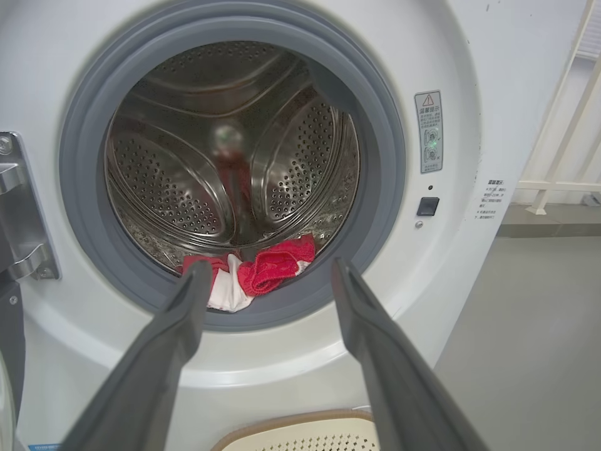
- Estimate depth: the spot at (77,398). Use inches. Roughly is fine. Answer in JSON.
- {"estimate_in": 13}
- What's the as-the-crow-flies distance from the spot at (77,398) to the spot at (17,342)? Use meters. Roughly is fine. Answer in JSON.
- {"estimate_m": 0.15}
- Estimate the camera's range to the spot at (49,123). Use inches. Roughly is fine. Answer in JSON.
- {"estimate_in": 9}
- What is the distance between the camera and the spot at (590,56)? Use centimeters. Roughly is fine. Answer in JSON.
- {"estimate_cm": 128}
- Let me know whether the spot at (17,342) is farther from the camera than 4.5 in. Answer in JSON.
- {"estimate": true}
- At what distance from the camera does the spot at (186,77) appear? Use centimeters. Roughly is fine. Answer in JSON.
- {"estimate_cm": 56}
